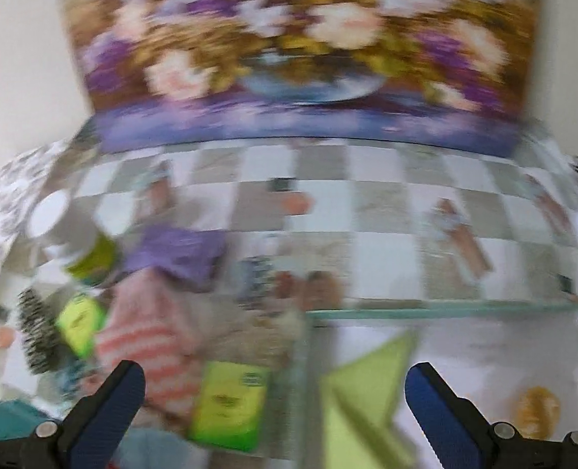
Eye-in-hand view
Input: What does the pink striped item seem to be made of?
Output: Soft fabric
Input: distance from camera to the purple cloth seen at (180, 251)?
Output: 27 cm or so.
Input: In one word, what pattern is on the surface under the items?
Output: Checkered
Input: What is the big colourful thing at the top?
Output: It looks like a painting of flowers.
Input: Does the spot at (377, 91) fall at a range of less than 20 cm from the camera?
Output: no
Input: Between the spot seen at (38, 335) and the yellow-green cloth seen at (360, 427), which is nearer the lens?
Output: The yellow-green cloth, I think.
